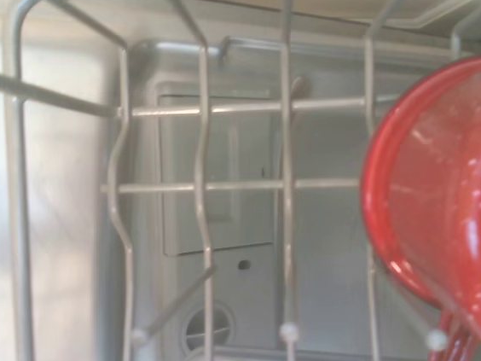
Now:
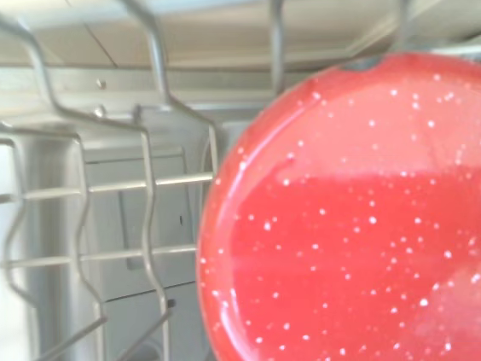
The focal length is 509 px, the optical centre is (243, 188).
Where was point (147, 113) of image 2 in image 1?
[234, 49]
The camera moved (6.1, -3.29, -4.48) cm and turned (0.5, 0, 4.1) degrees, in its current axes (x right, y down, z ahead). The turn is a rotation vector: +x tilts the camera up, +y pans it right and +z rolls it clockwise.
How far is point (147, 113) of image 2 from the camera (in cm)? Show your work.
In image 1: (234, 49)
Lens distortion: small
Without the rotation = (234, 49) rotated by (-0.5, 0, -4.1) degrees = (224, 55)
Disparity in x = 224 - 147 = 77 px
Pixels from centre = 224 - 243 = -19 px
Depth = (focal length × move right - pixels from centre × move ahead) / disparity = (509 × 6.1 - (-19) × (-4.48)) / 77 = (3104.9 - 85.12) / 77 = 3019.78 / 77 = 39.2 cm
